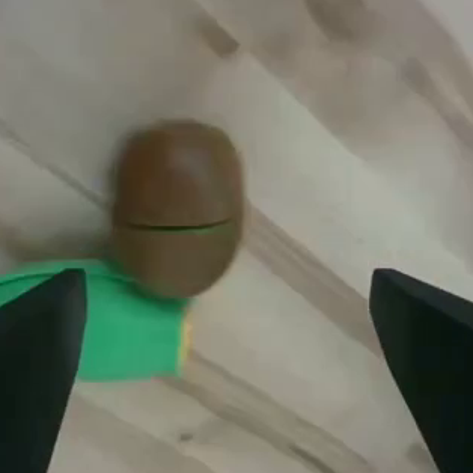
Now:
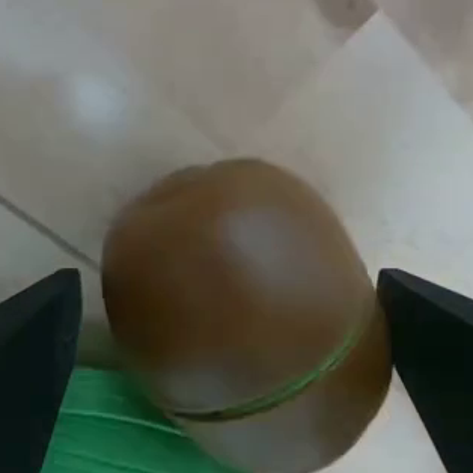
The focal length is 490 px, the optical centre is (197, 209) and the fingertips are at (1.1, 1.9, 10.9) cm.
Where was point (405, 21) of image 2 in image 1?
[263, 57]
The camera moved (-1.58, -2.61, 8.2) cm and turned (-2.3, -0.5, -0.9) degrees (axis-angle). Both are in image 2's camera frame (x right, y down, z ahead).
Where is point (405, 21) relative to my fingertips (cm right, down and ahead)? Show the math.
Same point in image 1: (263, 57)
Lens distortion: small
Corrected for the turn = (263, 57) rotated by (2.3, 0.5, 0.9) degrees = (271, 36)
Shift in x = 271 - 405 = -134 px
Pixels from centre = 271 - 197 = 74 px
Depth = (focal length * move right - pixels from centre * move ahead) / shift = (490 * (-1.58) - 74 * 8.2) / (-134) = (-774.2 - 606.8) / (-134) = -1381 / (-134) = 10.3 cm
Right of the camera = (x - centre x) * depth / focal length = (405 - 197) * 10.3 / 490 = 4.4 cm
Down from the camera = (y - centre y) * depth / focal length = (21 - 209) * 10.3 / 490 = -4.0 cm
From the fingertips = (right, down, depth) - fingertips = (4.4, -4.0, 10.3) - (1.1, 1.9, 10.9) = (3.3, -5.9, -0.6) cm
If I closed now, would that point be between the fingertips? no
